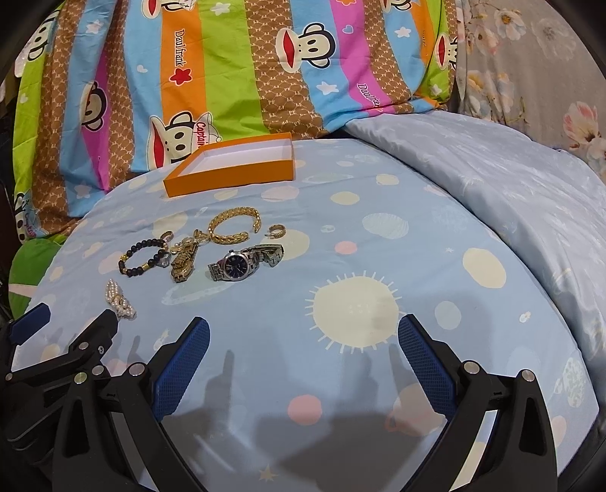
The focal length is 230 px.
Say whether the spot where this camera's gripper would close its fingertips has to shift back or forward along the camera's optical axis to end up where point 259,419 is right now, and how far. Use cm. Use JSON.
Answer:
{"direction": "back", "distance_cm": 2.1}

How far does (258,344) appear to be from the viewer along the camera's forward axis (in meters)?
0.145

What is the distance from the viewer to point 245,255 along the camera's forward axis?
7.42 inches

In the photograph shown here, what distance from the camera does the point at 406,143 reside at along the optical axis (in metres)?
0.367

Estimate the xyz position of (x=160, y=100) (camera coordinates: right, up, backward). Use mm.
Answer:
(-401, 431, -455)

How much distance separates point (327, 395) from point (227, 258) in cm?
12.7

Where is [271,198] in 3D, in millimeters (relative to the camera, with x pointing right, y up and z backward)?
(-41, 70, -289)

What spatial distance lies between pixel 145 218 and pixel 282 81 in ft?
1.765

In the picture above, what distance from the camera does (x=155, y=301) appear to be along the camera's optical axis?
0.175 meters

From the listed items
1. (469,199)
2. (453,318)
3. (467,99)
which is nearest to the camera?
(453,318)

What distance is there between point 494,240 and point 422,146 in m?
0.238

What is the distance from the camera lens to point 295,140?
0.508 m

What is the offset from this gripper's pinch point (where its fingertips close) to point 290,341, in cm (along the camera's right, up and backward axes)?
(-1.0, -2.0, -1.7)

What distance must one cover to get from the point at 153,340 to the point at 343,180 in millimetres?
299

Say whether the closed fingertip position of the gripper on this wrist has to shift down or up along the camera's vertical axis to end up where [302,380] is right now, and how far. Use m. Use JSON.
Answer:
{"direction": "down", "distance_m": 0.038}

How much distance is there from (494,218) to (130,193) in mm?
612

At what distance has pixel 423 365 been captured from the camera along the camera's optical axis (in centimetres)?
8.1

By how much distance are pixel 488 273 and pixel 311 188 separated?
0.238 metres

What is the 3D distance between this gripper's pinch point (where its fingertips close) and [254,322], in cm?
4.8

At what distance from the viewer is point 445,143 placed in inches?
15.00

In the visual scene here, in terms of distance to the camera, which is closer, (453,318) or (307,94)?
(453,318)

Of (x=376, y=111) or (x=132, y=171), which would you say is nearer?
(x=132, y=171)

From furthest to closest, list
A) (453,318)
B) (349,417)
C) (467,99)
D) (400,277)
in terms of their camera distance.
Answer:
1. (467,99)
2. (400,277)
3. (453,318)
4. (349,417)

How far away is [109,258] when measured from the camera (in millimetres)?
225

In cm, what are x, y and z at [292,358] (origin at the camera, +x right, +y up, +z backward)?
(-0.8, -6.5, -13.7)

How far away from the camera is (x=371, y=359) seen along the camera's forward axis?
132 mm

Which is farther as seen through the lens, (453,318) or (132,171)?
(132,171)
